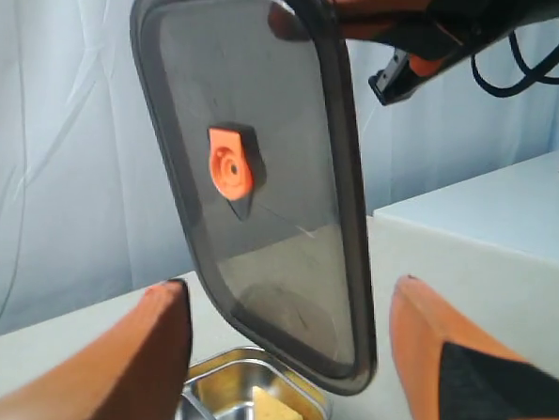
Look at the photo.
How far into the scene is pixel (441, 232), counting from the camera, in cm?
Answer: The depth is 103.8 cm.
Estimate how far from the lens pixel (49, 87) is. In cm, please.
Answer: I'd estimate 69.6 cm.
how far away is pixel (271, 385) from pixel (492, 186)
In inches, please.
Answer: I'd say 46.3 in.
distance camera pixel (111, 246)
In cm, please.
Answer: It's roughly 81.9 cm from the lens.
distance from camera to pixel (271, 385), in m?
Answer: Pixel (271, 385) sits about 0.484 m away.
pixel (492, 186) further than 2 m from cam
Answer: no
